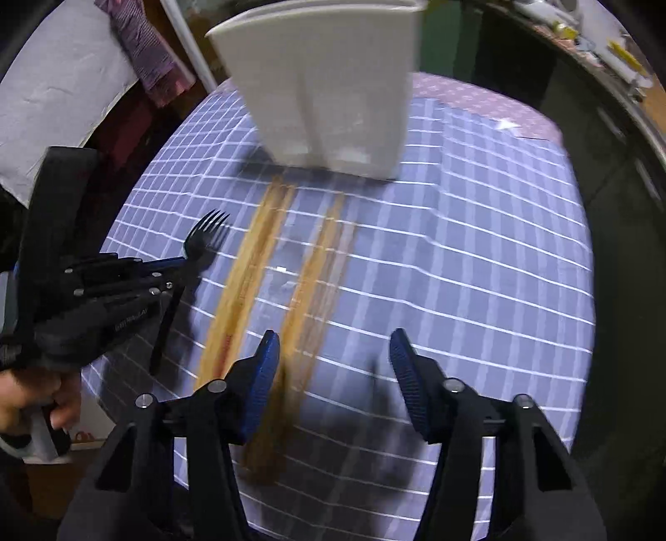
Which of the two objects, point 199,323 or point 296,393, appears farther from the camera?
point 199,323

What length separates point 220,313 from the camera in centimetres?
21.6

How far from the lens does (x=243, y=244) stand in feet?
0.773

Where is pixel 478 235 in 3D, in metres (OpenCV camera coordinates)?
(0.135, -0.036, 0.204)

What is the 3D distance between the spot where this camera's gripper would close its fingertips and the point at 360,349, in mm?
67

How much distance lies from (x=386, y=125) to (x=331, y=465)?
26.4 centimetres

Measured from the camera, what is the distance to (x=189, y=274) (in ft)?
0.656

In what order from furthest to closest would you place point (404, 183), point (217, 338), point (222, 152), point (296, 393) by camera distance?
point (222, 152) → point (404, 183) → point (217, 338) → point (296, 393)

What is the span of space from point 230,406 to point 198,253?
0.620 feet

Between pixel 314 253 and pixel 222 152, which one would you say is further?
pixel 222 152

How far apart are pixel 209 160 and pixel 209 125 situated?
100mm

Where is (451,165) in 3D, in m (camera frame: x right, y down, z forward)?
(0.129, -0.117, 0.234)

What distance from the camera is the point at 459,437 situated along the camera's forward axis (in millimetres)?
52

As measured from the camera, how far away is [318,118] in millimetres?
178

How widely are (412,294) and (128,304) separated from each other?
0.196 meters

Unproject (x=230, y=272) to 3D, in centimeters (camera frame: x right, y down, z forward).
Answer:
(-9.4, -0.2, 22.9)

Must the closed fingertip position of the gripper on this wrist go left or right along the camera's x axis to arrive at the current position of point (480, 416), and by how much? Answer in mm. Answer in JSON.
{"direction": "right", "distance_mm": 44}

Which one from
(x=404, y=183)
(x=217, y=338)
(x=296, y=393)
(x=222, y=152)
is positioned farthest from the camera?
(x=222, y=152)

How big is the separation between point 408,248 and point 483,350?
0.348 feet

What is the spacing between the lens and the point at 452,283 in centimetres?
19.5

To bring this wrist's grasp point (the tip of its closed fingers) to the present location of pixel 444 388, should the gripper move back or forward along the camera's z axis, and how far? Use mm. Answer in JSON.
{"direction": "back", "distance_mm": 56}

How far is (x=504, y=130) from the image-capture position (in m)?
0.244

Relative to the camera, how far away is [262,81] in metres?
0.150

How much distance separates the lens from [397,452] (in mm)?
157

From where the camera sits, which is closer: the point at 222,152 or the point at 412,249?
the point at 412,249

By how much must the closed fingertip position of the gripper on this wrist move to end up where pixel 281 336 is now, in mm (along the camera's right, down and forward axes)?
(-41, 13, 72)

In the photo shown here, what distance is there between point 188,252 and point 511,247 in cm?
30.4
